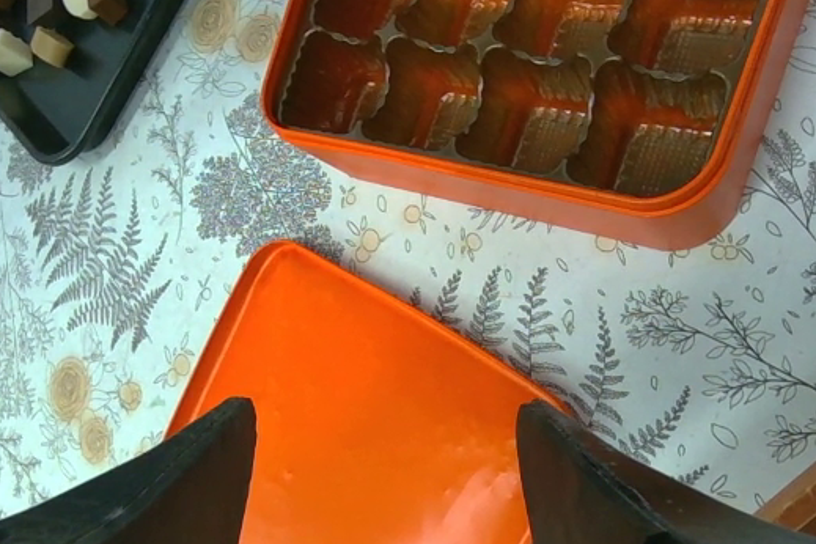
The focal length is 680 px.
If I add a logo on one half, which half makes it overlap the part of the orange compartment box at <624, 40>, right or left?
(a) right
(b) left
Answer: a
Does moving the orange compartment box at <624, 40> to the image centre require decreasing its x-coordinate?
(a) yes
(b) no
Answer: a
